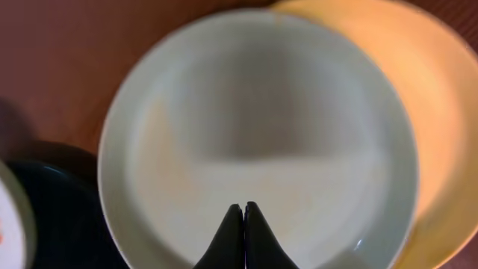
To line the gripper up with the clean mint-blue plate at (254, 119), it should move 12 millimeters right and 8 millimeters up.
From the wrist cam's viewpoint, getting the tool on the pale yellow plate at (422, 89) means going up.
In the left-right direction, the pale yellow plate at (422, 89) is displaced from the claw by 112 millimeters right.
